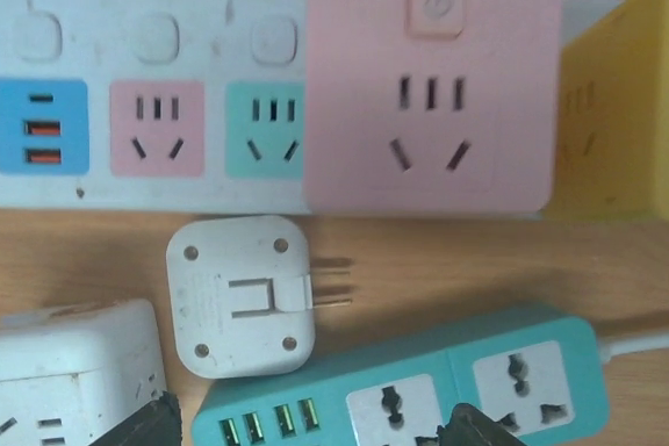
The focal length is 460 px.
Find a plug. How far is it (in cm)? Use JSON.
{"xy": [244, 303], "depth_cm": 18.4}
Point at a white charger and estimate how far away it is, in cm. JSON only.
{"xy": [45, 380], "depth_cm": 14.5}
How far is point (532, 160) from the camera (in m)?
0.107
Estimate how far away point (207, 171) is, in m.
0.165
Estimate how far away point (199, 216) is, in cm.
19.6
